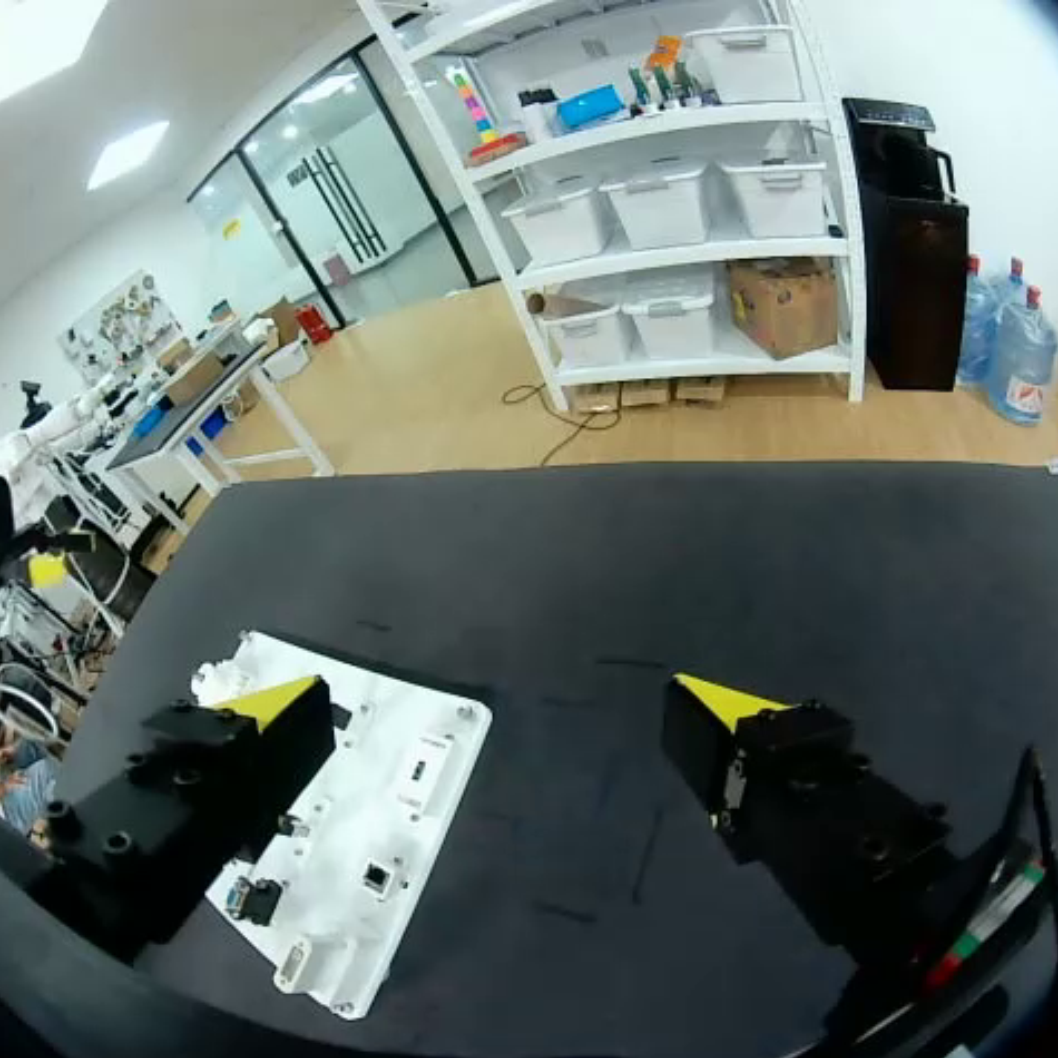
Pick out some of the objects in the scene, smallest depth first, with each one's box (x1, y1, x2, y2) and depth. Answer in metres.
white plastic panel: [194, 633, 492, 1020], 0.246 m
white plastic storage bin: [719, 158, 826, 238], 0.884 m
white plastic storage bin: [599, 156, 708, 249], 1.047 m
white metal shelf: [517, 221, 849, 287], 1.054 m
brown cardboard box: [728, 258, 837, 359], 1.129 m
white plastic storage bin: [501, 176, 608, 265], 1.228 m
white plastic storage bin: [621, 267, 715, 359], 1.324 m
white metal shelf: [557, 321, 851, 385], 1.351 m
brown cardboard box: [675, 376, 728, 403], 1.475 m
white plastic storage bin: [539, 278, 635, 368], 1.484 m
brown cardboard box: [165, 356, 225, 405], 1.520 m
brown cardboard box: [258, 298, 301, 345], 3.215 m

